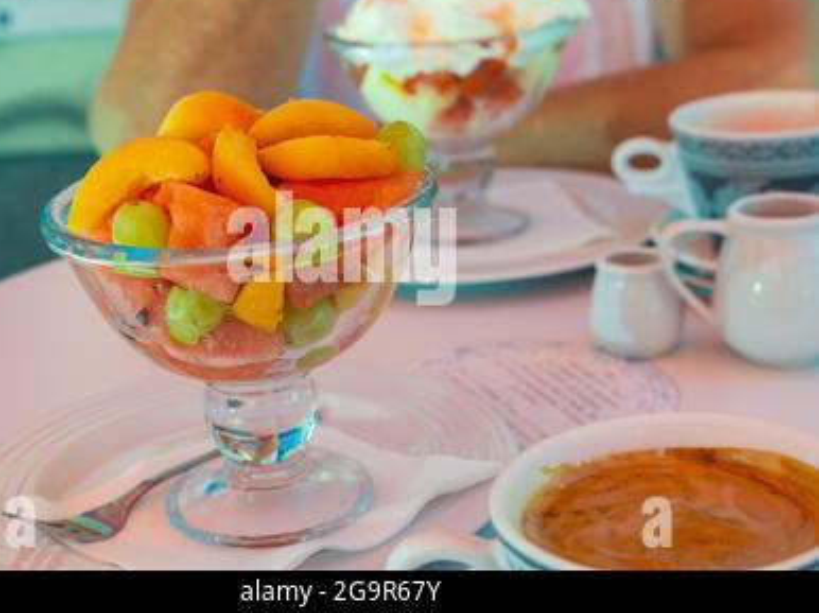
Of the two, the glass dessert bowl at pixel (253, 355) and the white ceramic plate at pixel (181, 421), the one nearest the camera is the glass dessert bowl.
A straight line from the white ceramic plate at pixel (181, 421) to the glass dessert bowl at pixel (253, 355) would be 12 centimetres long.
